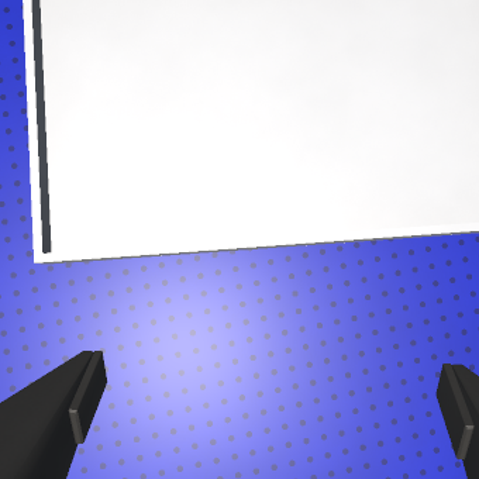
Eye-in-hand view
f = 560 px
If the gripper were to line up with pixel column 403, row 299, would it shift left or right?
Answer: right
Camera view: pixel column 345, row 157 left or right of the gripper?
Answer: right
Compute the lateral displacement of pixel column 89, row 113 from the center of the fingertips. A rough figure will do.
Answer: left by 5 in
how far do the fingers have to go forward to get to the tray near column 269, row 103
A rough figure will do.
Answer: 9 in
